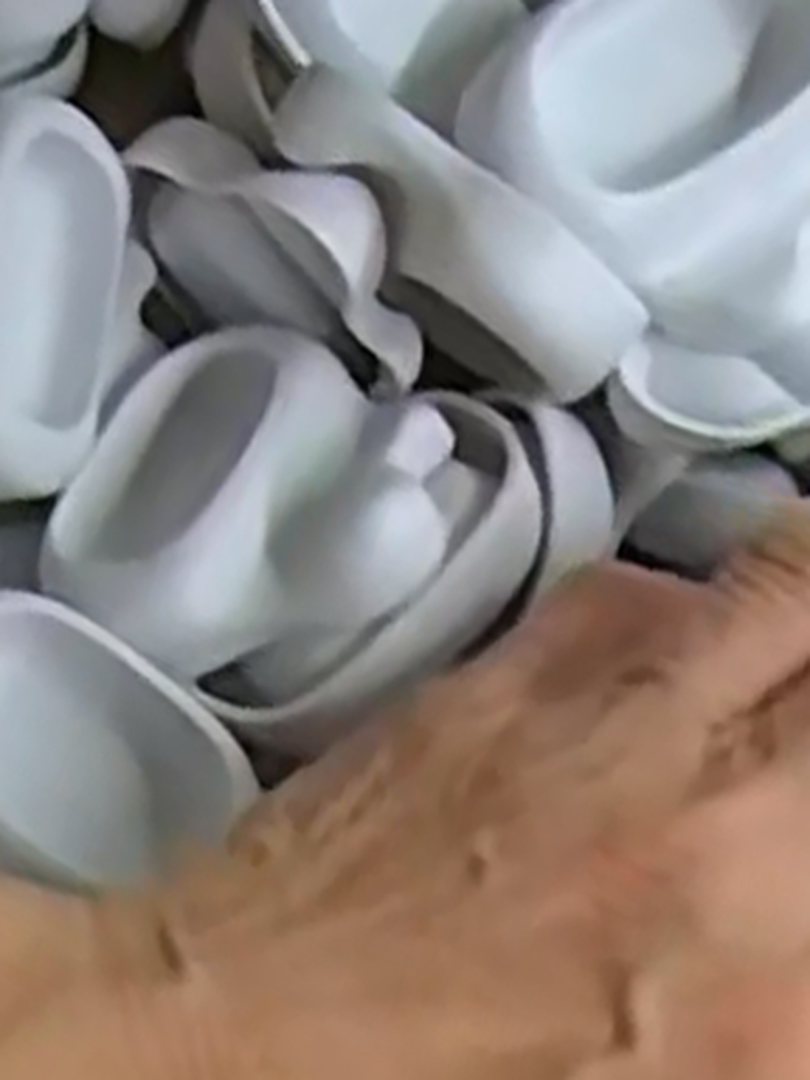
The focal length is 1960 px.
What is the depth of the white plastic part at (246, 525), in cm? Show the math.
Endpoints: (343, 366), (157, 666)
Physical size ~ 5.4 cm
Apparent size = sqrt((343 - 157)**2 + (666 - 366)**2) = 353 px
Depth = focal length * physical size / apparent size = 1960 * 5.4 / 353 = 30.0 cm
